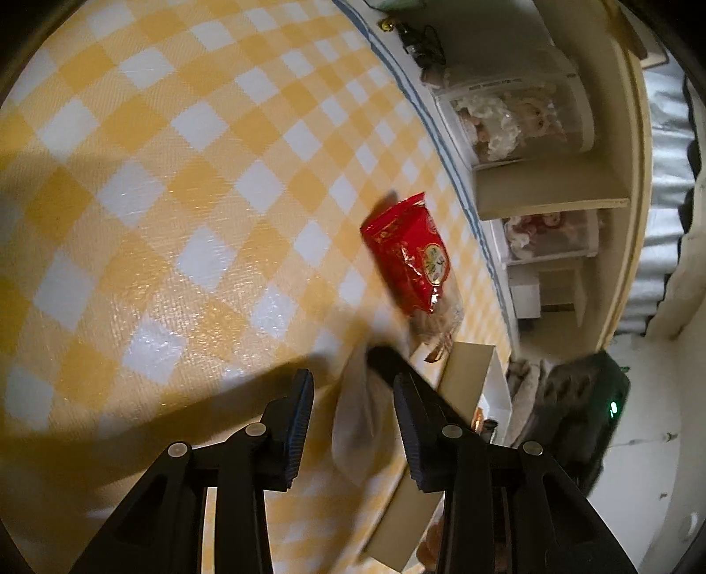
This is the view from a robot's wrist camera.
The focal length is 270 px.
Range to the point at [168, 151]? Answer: 8.6 cm
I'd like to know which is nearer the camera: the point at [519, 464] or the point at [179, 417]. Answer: The point at [519, 464]
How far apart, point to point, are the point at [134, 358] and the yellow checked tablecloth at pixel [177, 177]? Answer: 7.3 cm
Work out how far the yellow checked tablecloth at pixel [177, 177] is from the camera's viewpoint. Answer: 9.1 cm
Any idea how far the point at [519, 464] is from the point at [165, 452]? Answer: 10.5 cm
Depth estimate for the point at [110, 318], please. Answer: 7.3 cm
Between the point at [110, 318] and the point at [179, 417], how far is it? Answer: 4.8 cm
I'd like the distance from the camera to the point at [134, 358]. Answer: 8.0 cm
